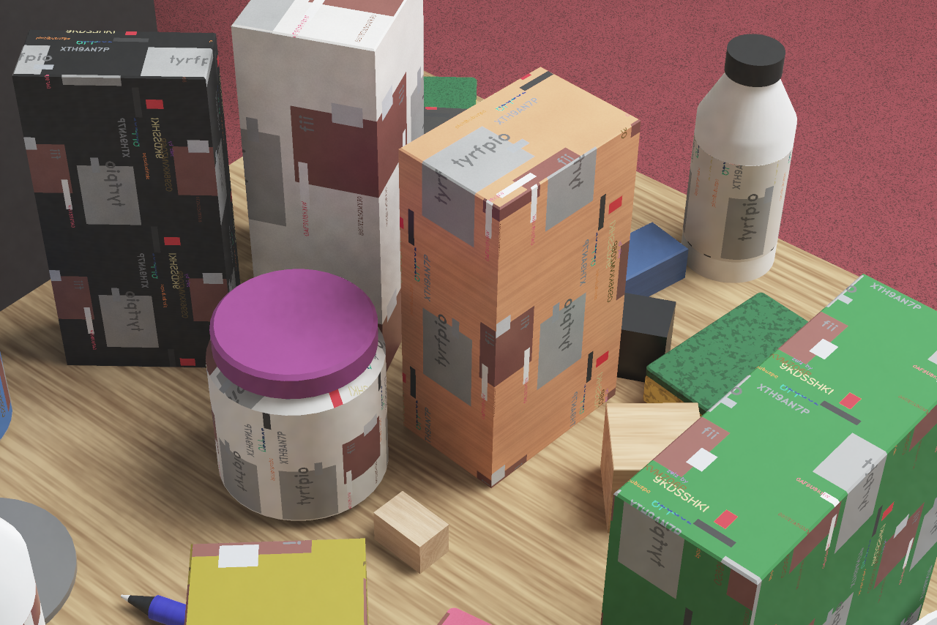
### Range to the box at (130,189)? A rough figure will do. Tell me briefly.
83 cm from the camera.

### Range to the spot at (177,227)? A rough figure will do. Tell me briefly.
85 cm from the camera.

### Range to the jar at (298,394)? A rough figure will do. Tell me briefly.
78 cm from the camera.

